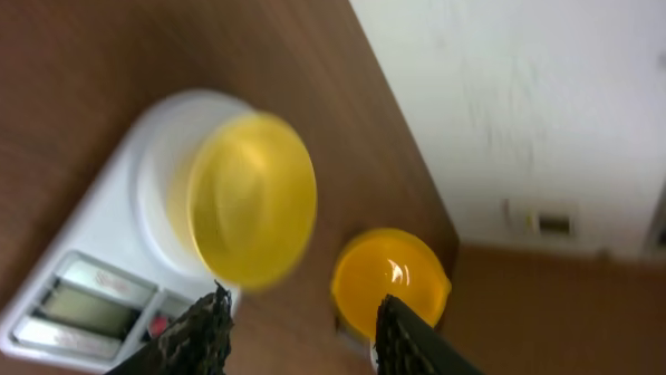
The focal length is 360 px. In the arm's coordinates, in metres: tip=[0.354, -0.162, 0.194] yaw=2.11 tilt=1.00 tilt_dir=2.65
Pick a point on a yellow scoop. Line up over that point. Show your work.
Yellow scoop: pixel (250, 213)
Where the gripper would land: (37, 237)
Gap right in the image ≈ 0.138 m
Gap up in the image ≈ 0.009 m
Image right, in the arm's axes = (cos(yaw), sin(yaw)) = (cos(2.11), sin(2.11)) = (-0.513, 0.858)
Image up, in the arm's axes = (-sin(yaw), cos(yaw)) = (-0.858, -0.513)
Move = gap right * image right + gap up * image up = 0.138 * (-0.513, 0.858) + 0.009 * (-0.858, -0.513) = (-0.079, 0.114) m
Target = tip + move = (0.354, -0.162) + (-0.079, 0.114) = (0.275, -0.048) m
Distance to move = sqrt((-0.079)^2 + 0.114^2) = 0.139 m
Already lined up (within 0.02 m)? 0.139 >= 0.02, so no
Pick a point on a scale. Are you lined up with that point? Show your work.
Scale: pixel (119, 276)
Where the gripper would land: (37, 237)
Gap right in the image ≈ 0.041 m
Gap up in the image ≈ -0.028 m
Image right, in the arm's axes = (cos(yaw), sin(yaw)) = (cos(2.11), sin(2.11)) = (-0.513, 0.858)
Image up, in the arm's axes = (-sin(yaw), cos(yaw)) = (-0.858, -0.513)
Move = gap right * image right + gap up * image up = 0.041 * (-0.513, 0.858) + (-0.028) * (-0.858, -0.513) = (0.003, 0.050) m
Target = tip + move = (0.354, -0.162) + (0.003, 0.050) = (0.357, -0.112) m
Distance to move = sqrt(0.003^2 + 0.050^2) = 0.050 m
Lined up (within 0.02 m)? 0.050 >= 0.02, so no
